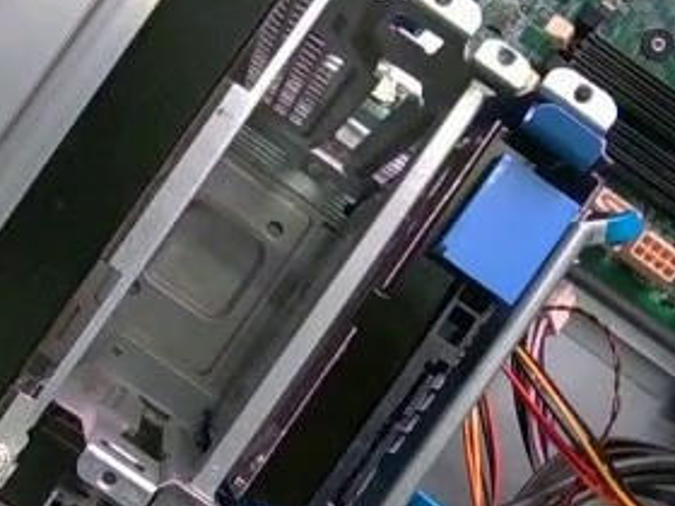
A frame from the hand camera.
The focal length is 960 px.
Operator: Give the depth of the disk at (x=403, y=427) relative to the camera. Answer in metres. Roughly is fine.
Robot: 0.21m.
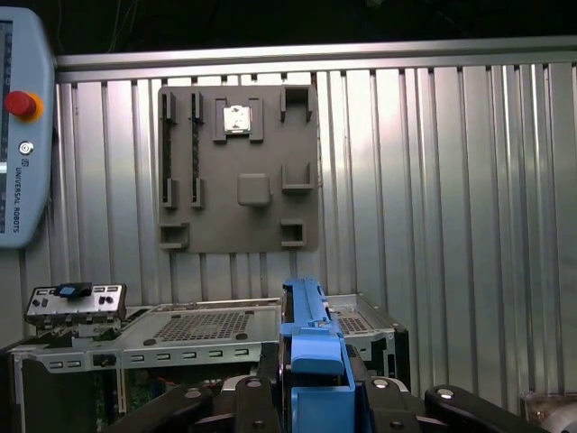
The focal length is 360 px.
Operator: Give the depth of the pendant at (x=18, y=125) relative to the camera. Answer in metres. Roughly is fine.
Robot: 0.43m.
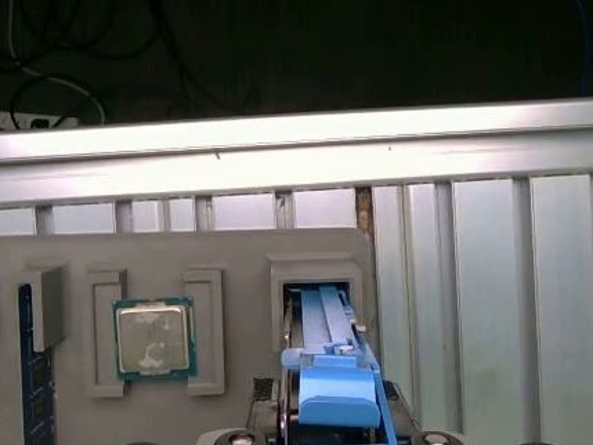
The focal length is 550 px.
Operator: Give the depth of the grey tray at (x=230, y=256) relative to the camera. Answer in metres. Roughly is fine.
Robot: 0.27m.
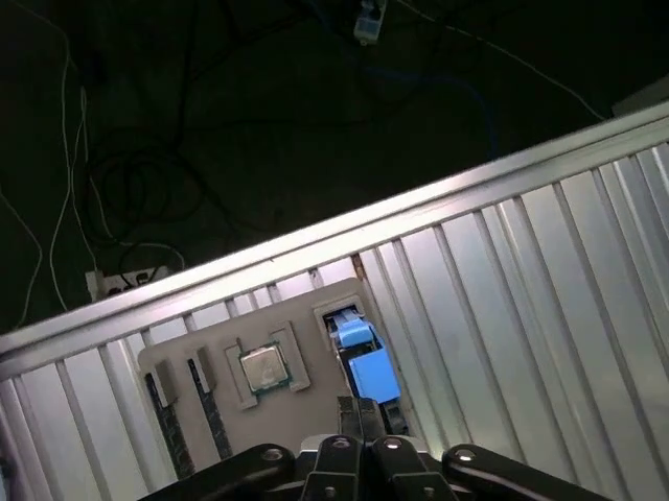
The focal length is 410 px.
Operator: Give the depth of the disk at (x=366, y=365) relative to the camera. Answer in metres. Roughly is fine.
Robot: 0.21m.
